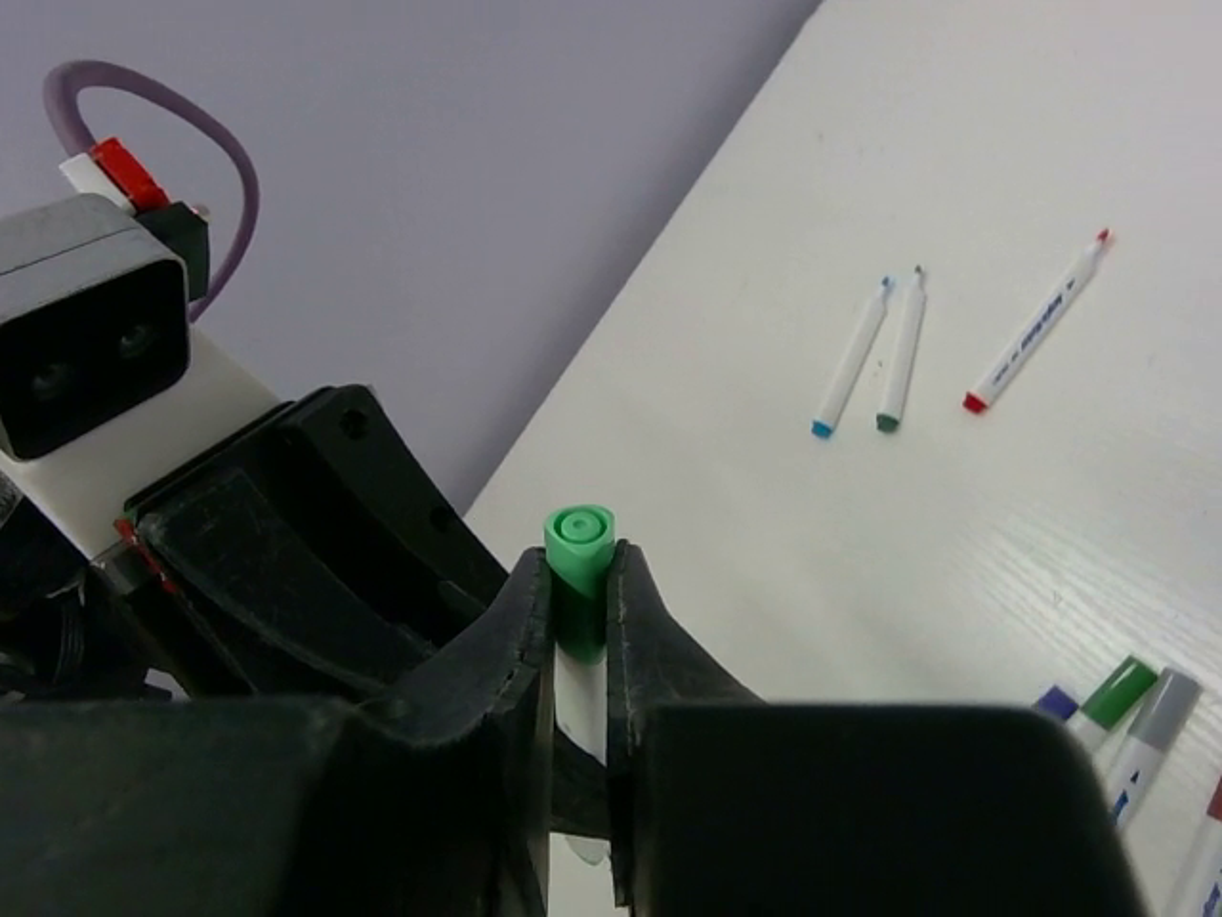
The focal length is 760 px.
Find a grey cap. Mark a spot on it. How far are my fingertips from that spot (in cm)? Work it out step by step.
Where the fingertips would meet: pixel (588, 561), depth ≈ 14.9 cm
Grey cap: pixel (1169, 705), depth ≈ 28.0 cm
Forward = object depth − fingertip depth = 28.0 − 14.9 = 13.1 cm
Right of the fingertips ≈ 21.4 cm
Down from the fingertips ≈ 7.2 cm
Straight-line distance = √(forward² + right² + down²) = √(13.1² + 21.4² + 7.2²) = 26.1 cm
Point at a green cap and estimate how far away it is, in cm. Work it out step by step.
Pixel: (1117, 696)
Opposite edges: (1094, 720), (1144, 666)
Size in the image = √((1144 − 1094)² + (720 − 666)²) = 74 px
Physical size ≈ 2.9 cm
Distance = focal length × physical size / size in the image = 760 × 2.9 / 74 = 29.8 cm
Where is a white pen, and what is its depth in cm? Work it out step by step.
Pixel: (871, 316)
Opposite edges: (818, 437), (888, 278)
Size in the image = √((888 − 818)² + (437 − 278)²) = 174 px
Physical size ≈ 11.3 cm
Distance = focal length × physical size / size in the image = 760 × 11.3 / 174 = 49.4 cm
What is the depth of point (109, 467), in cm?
15.8
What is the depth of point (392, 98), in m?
0.614
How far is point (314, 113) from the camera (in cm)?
59.8
